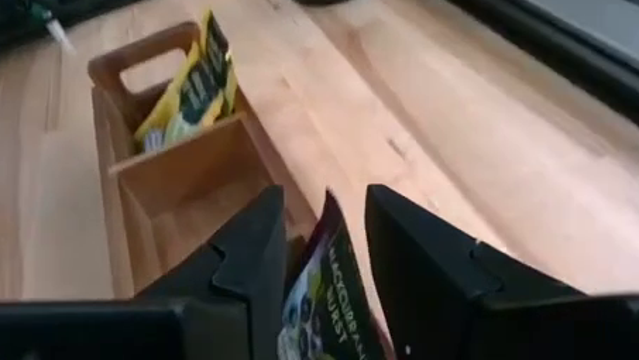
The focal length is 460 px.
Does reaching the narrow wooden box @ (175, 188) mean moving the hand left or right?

left

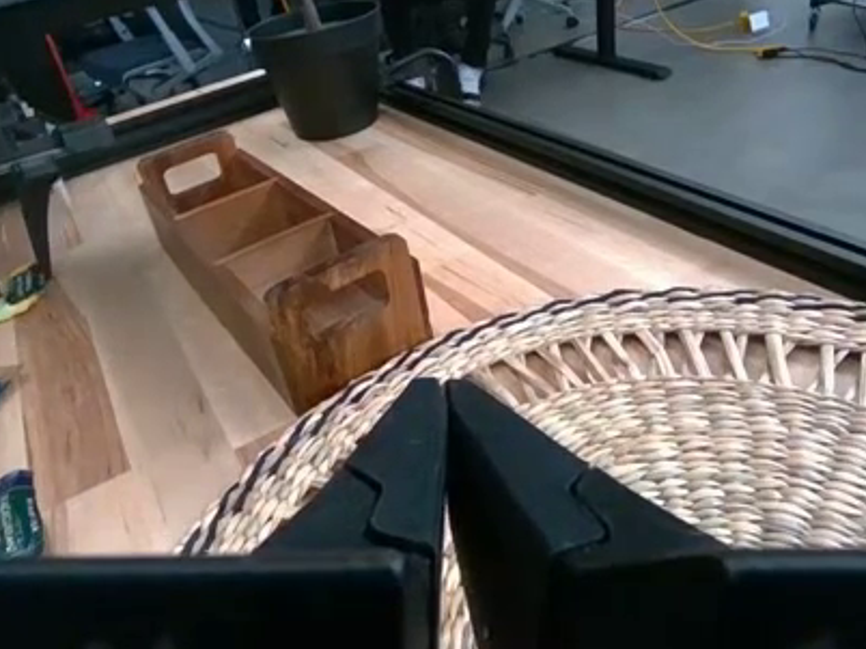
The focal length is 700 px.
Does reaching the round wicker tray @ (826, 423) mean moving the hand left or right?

right

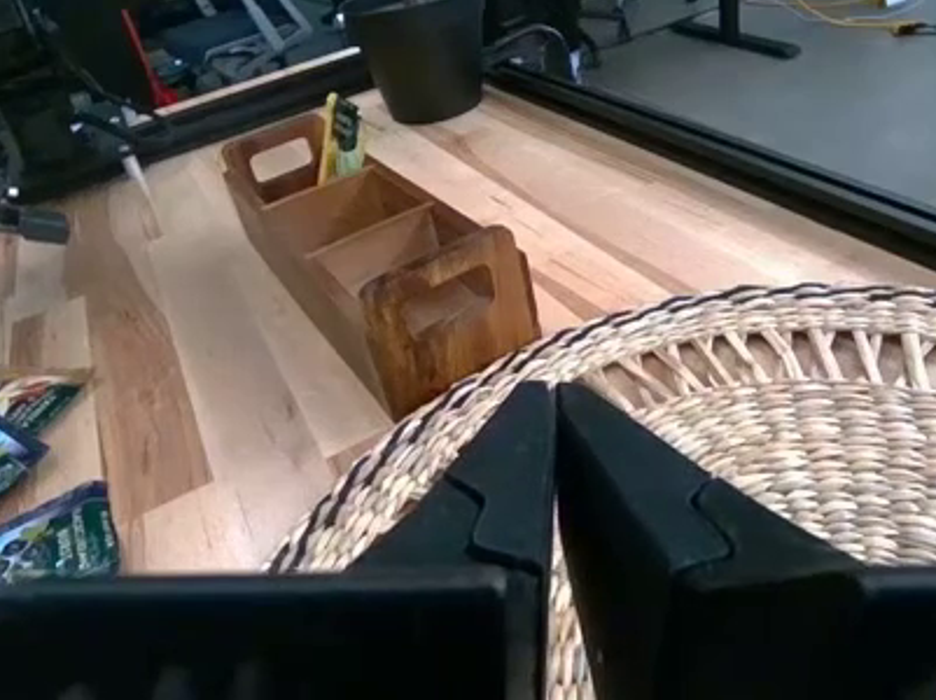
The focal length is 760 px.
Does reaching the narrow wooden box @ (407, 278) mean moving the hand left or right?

left

